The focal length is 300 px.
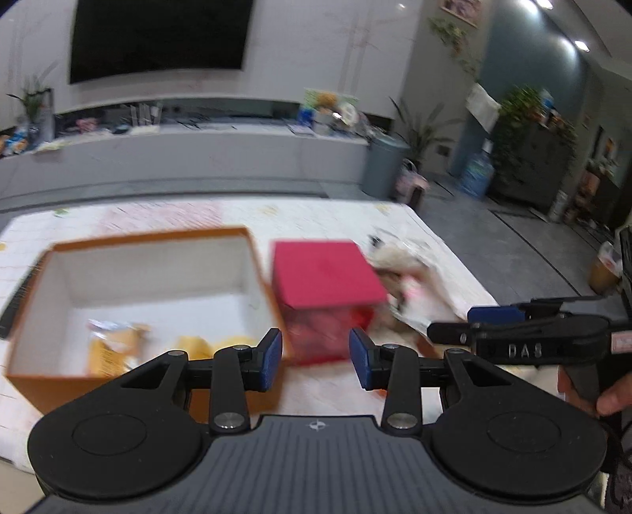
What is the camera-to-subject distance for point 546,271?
159.2 centimetres

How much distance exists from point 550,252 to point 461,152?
119.3 centimetres

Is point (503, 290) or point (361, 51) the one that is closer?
point (503, 290)

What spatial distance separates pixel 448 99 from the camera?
1.96 meters

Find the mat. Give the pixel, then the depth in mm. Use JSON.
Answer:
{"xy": [442, 245], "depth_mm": 681}

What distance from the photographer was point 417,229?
2.362 ft

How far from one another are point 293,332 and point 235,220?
35.9 centimetres

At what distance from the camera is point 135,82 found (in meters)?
1.31

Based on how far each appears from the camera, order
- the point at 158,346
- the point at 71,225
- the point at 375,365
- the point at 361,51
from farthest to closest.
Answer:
the point at 361,51 > the point at 71,225 > the point at 158,346 > the point at 375,365

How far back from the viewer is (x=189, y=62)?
4.267 feet

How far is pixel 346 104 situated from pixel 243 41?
81.9 cm

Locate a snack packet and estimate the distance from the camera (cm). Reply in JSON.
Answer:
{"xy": [109, 348], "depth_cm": 25.6}

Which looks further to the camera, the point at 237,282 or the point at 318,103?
the point at 318,103

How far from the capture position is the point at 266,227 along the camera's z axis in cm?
59.8

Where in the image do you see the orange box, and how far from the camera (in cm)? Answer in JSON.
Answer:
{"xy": [154, 237], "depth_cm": 33.2}

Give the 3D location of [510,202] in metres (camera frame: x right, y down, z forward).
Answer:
(2.052, -0.671, 2.588)

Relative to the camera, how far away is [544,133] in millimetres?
2022

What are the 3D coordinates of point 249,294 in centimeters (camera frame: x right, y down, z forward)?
(-8.7, 3.8, 37.7)

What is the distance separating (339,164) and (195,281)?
1.66 metres

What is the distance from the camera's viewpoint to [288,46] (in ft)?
4.84
